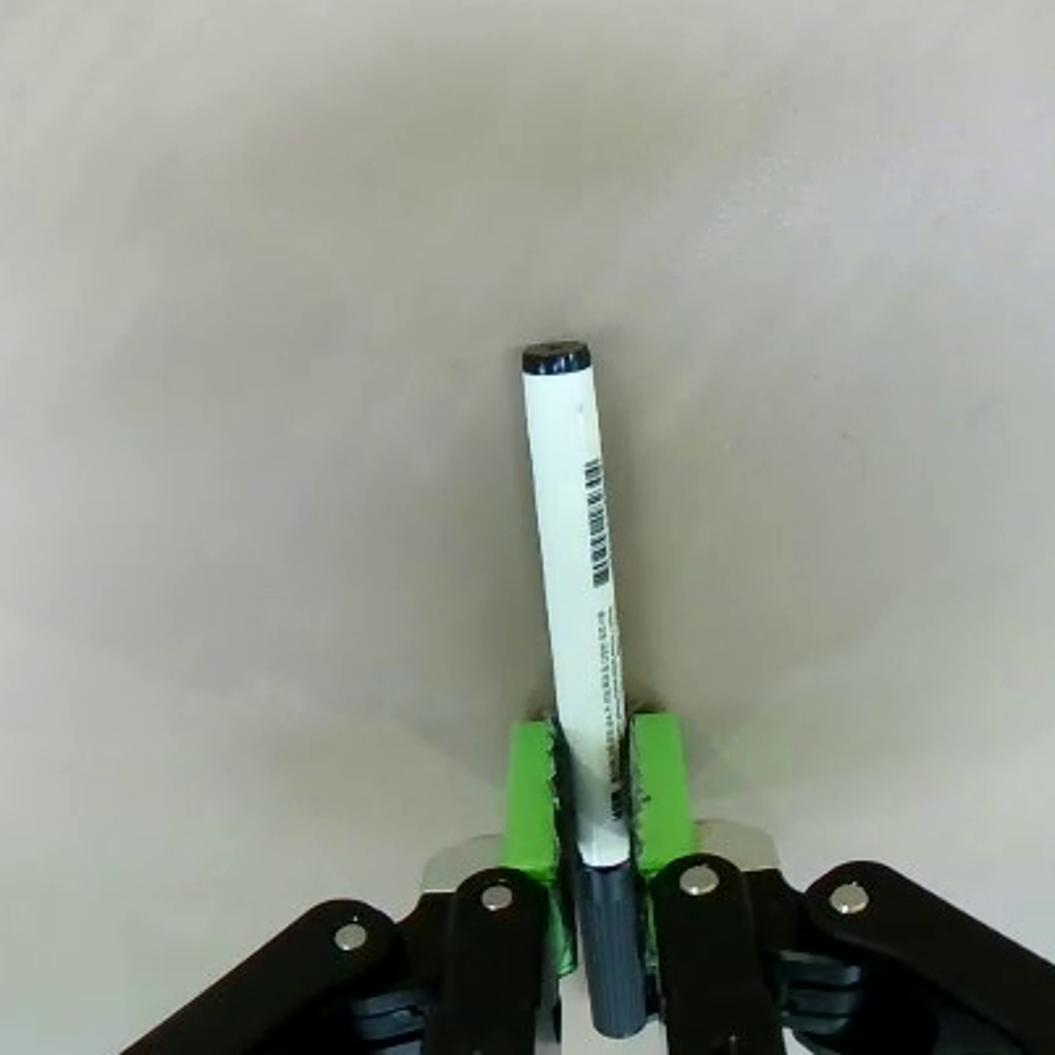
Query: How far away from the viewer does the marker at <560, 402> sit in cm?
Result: Roughly 13.0 cm
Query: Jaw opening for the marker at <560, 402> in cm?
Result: Roughly 1.0 cm
